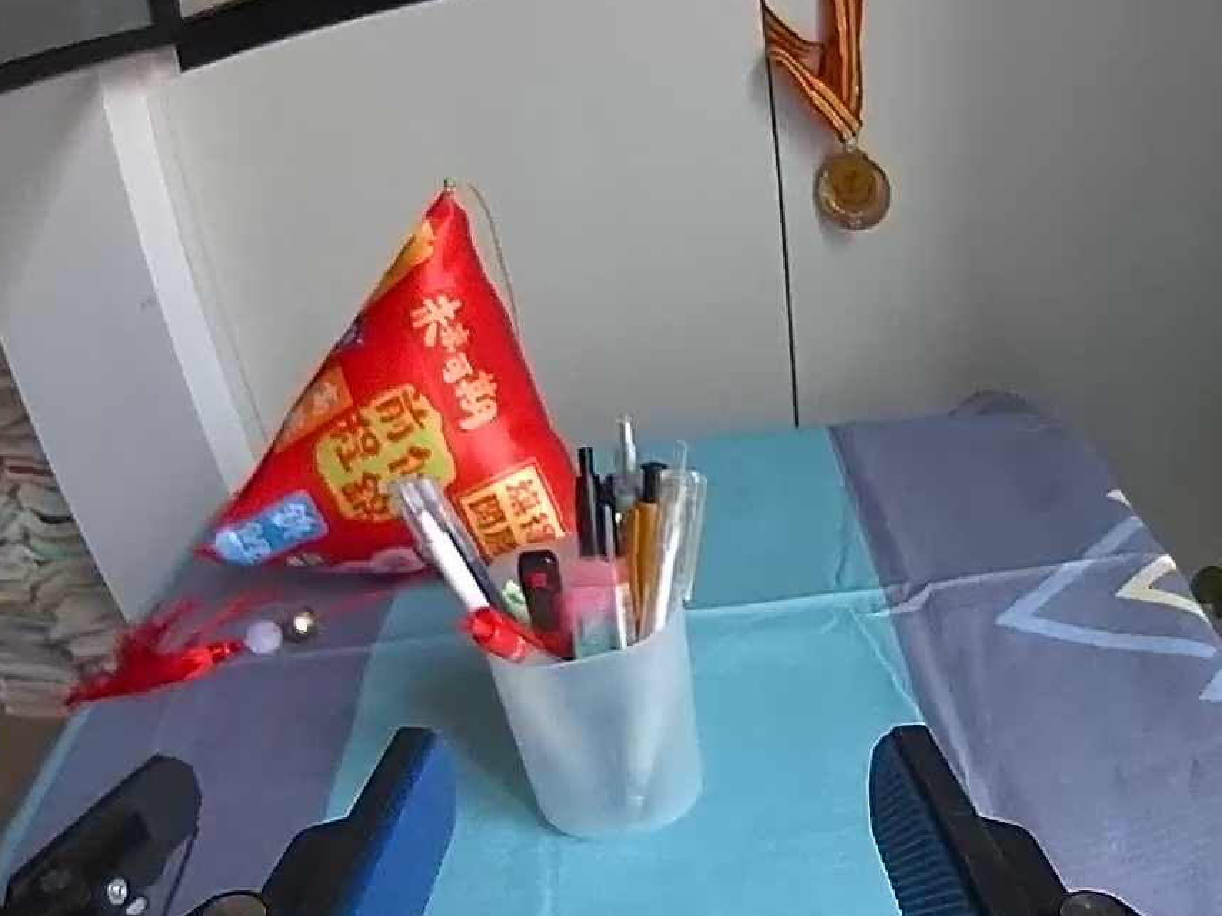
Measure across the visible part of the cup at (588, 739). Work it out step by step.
True size ≈ 6.3 cm
Edges: (520, 759), (693, 709)
Apparent size = sqrt((693 - 520)^2 + (759 - 709)^2) = 180 px
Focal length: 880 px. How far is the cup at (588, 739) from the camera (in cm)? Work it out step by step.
Depth = focal length * true size / apparent size = 880 * 6.3 / 180 = 30.8 cm
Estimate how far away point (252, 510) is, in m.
0.400
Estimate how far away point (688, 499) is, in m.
0.276
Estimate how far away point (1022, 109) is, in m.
0.617
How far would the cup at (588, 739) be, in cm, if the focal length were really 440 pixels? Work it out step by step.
Depth = focal length * true size / apparent size = 440 * 6.3 / 180 = 15.4 cm
